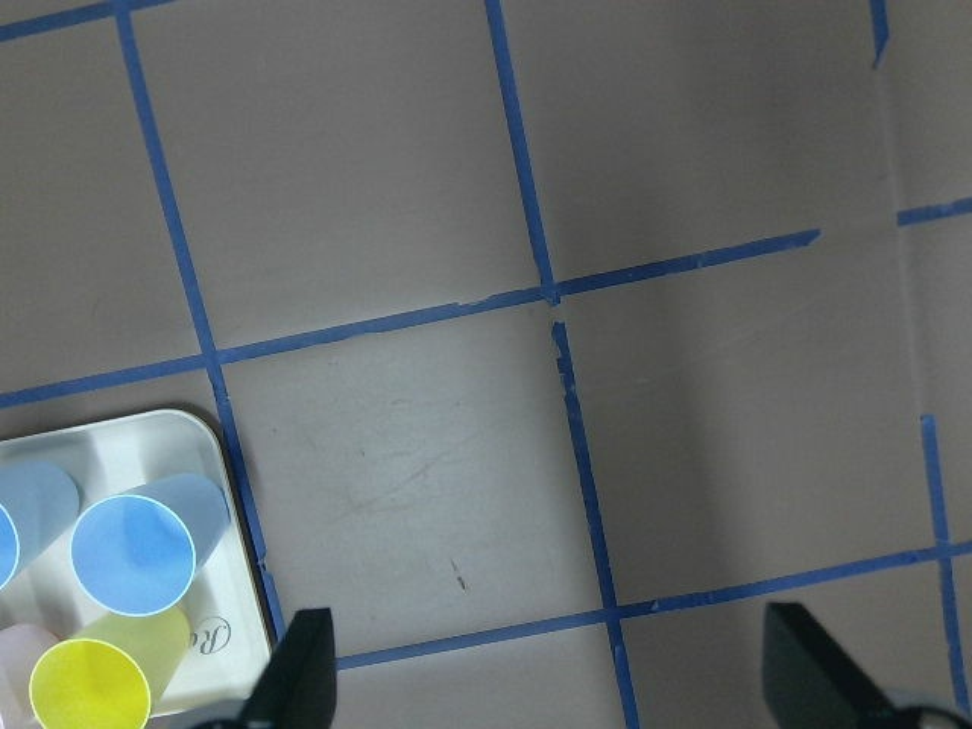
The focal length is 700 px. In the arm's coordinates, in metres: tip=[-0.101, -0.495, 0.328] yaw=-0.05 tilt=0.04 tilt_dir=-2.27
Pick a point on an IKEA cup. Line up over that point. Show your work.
IKEA cup: pixel (102, 679)
Spot straight below the gripper: (518, 385)
Error right in the picture ≈ -0.264 m
Error up in the picture ≈ -0.174 m
Picture right, in the arm's axes = (cos(yaw), sin(yaw)) = (cos(-0.05), sin(-0.05)) = (0.999, -0.050)
Picture up, in the arm's axes = (-sin(yaw), cos(yaw)) = (0.050, 0.999)
Move = error right · picture right + error up · picture up = -0.264 · (0.999, -0.050) + (-0.174) · (0.050, 0.999) = (-0.272, -0.161) m
New position = tip + move = (-0.101, -0.495) + (-0.272, -0.161) = (-0.373, -0.656) m
Length of the move = √((-0.272)² + (-0.161)²) = 0.316 m
Lined up before moving (within 0.02 m)? 0.316 ≥ 0.02, so no
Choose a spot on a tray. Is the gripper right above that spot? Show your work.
Tray: pixel (110, 456)
Spot straight below the gripper: (518, 385)
Error right in the picture ≈ -0.288 m
Error up in the picture ≈ -0.049 m
Picture right, in the arm's axes = (cos(yaw), sin(yaw)) = (cos(-0.05), sin(-0.05)) = (0.999, -0.050)
Picture up, in the arm's axes = (-sin(yaw), cos(yaw)) = (0.050, 0.999)
Move = error right · picture right + error up · picture up = -0.288 · (0.999, -0.050) + (-0.049) · (0.050, 0.999) = (-0.290, -0.035) m
New position = tip + move = (-0.101, -0.495) + (-0.290, -0.035) = (-0.391, -0.530) m
Length of the move = √((-0.290)² + (-0.035)²) = 0.292 m
Lined up (within 0.02 m)? 0.292 ≥ 0.02, so no
